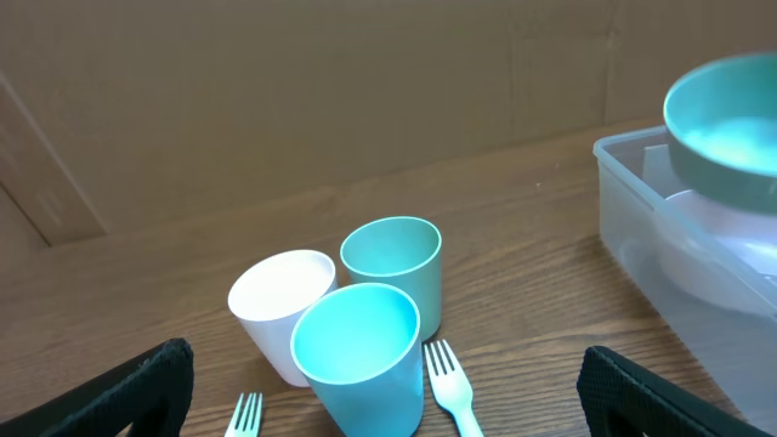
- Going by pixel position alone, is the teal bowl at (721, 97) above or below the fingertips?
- above
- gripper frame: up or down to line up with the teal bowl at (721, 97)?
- up
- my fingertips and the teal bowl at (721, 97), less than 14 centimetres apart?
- no
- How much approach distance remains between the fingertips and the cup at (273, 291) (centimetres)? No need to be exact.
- 17 centimetres
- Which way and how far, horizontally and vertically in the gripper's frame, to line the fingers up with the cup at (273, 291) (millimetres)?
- left 88 millimetres, then down 109 millimetres
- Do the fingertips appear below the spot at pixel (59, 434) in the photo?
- no
